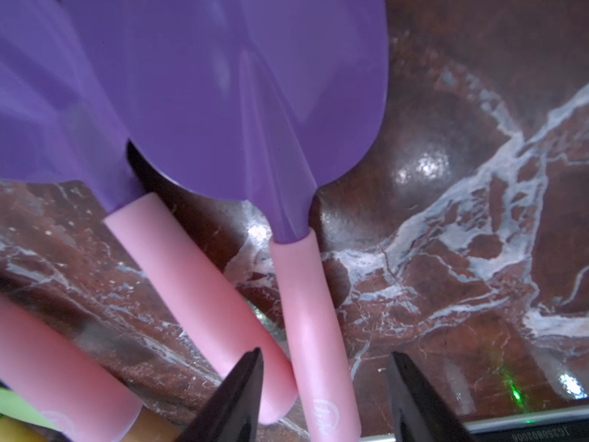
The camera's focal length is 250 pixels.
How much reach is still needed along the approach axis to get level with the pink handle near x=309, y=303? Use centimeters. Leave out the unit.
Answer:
0.8
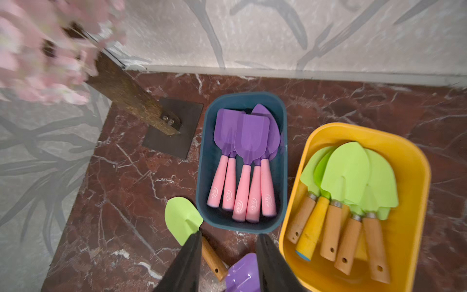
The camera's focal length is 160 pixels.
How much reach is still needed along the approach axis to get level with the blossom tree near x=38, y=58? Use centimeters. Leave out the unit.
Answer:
10.0
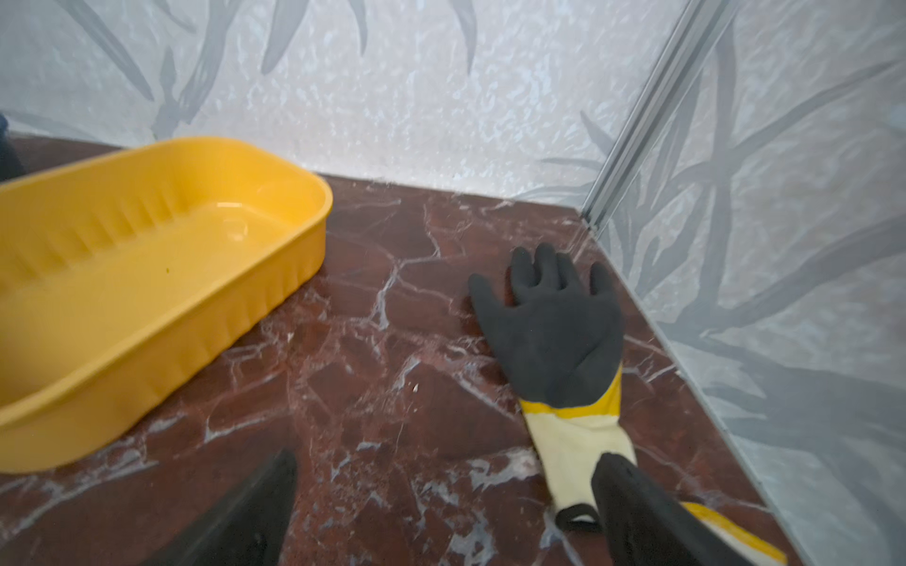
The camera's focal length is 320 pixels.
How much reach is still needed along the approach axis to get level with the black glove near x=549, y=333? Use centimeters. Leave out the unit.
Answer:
15.4
